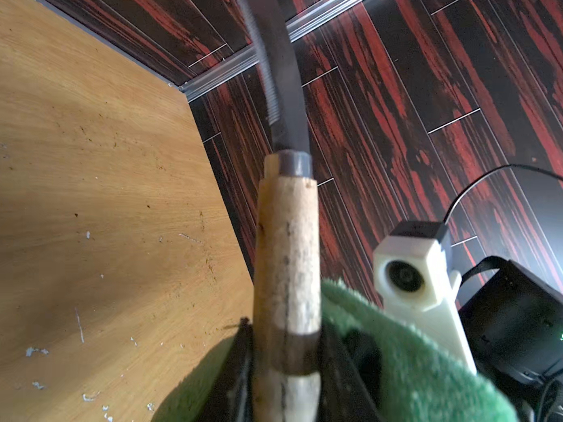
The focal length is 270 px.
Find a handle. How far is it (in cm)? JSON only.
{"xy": [286, 301], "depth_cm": 7.4}
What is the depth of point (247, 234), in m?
0.672
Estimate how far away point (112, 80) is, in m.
0.446
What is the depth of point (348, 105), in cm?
63.7
